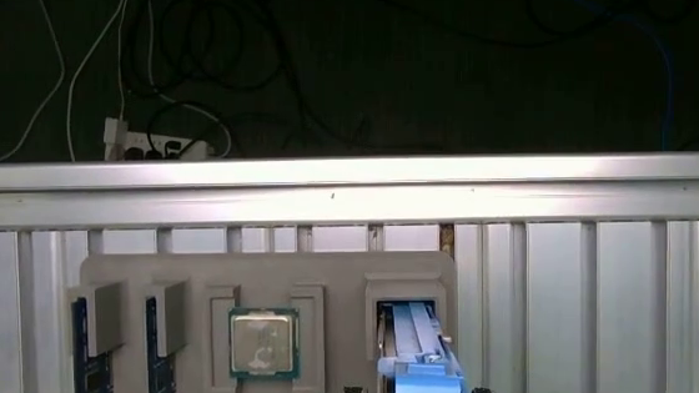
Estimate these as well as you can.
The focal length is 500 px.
<question>If the CPU were pushed toward the right edge of the photo, would it get horizontally farther from the disk?</question>
<answer>no</answer>
<question>Setting something down next to the CPU but not between the disk and the CPU, which side of the CPU should it go, right or left?</question>
<answer>left</answer>
